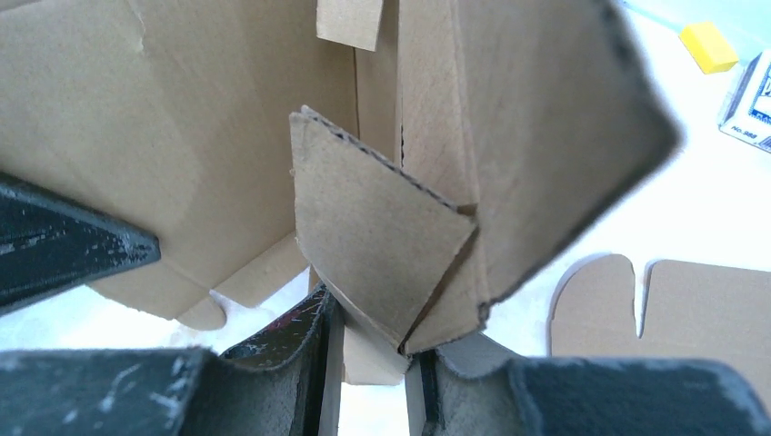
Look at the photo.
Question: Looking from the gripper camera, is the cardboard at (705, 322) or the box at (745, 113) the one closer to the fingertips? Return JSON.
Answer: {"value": "cardboard"}

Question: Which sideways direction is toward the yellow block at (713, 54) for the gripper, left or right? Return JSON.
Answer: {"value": "right"}

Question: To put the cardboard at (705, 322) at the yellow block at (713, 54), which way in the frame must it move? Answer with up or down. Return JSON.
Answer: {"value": "up"}

